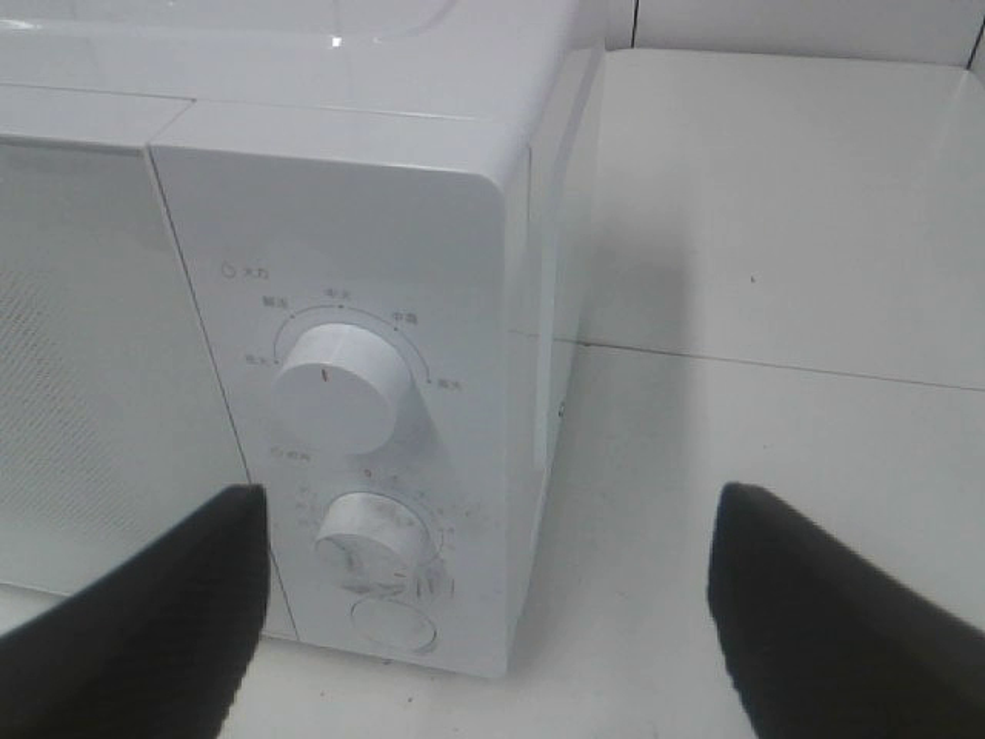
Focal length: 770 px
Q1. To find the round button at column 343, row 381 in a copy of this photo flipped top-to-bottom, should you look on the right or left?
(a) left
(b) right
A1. a

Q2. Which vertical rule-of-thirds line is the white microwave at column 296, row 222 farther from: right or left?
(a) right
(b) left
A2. a

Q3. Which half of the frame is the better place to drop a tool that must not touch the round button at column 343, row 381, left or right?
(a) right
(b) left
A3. a

